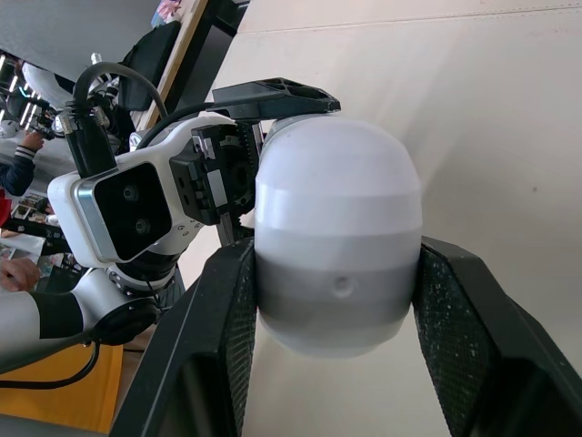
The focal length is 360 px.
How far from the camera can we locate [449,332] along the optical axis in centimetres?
7.0

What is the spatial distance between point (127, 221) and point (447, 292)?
14.1cm

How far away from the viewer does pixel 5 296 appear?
307 mm

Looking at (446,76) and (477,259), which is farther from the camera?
(446,76)

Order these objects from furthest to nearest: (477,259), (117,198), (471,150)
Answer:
(471,150) → (117,198) → (477,259)

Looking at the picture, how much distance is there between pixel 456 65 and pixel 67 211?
0.242 m

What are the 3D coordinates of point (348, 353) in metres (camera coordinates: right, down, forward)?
(0.013, 0.033, 0.086)

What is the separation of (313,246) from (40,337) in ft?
1.089

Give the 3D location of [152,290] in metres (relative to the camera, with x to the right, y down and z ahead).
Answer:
(-0.129, 0.065, 0.324)

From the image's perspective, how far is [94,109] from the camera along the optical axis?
164 mm

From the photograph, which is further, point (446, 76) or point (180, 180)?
point (446, 76)

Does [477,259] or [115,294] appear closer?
[477,259]

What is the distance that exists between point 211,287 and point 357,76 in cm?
29.6

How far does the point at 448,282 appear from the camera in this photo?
7.1 cm

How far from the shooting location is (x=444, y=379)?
0.074 m

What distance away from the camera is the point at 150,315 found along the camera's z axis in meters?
0.331

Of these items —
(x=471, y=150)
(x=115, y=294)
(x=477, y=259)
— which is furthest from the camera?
(x=115, y=294)

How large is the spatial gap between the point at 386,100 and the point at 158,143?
18.1 centimetres

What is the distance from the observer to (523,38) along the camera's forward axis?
199 millimetres

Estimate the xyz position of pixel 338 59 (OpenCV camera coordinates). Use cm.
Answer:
(4.5, -15.9, 35.1)

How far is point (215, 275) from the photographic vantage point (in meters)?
0.074

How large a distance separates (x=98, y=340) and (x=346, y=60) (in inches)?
13.98

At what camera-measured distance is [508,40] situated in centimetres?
20.7
